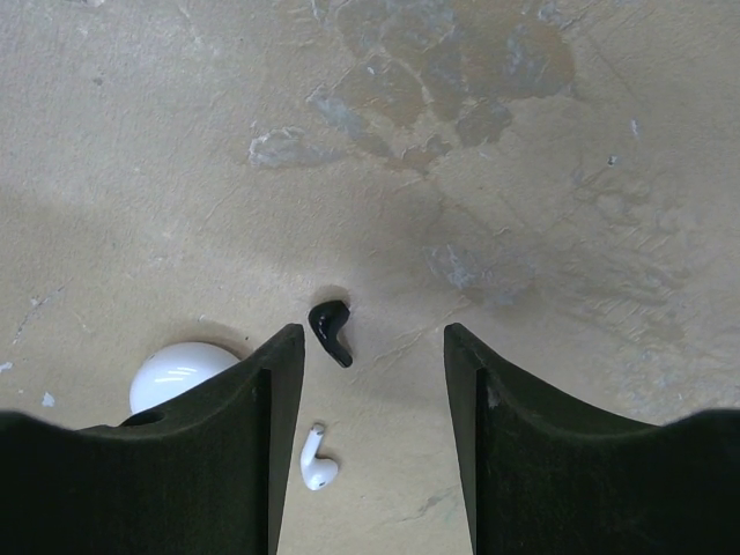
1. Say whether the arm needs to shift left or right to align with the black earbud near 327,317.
left
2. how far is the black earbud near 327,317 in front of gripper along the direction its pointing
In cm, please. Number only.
2.0
